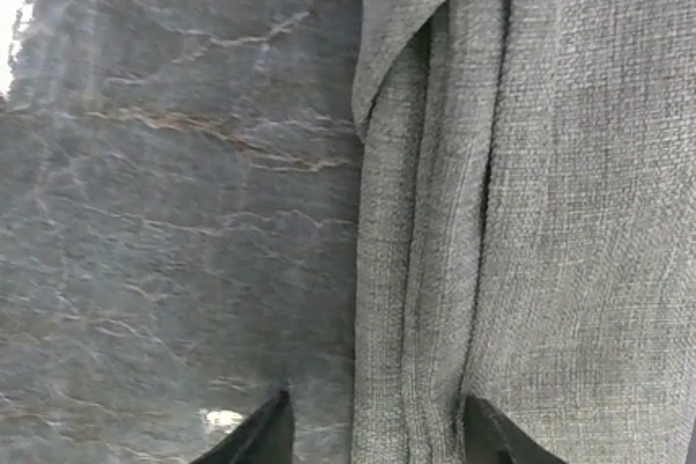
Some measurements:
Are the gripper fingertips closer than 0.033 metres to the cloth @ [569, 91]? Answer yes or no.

no

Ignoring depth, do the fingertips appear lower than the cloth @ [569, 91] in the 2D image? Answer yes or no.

yes

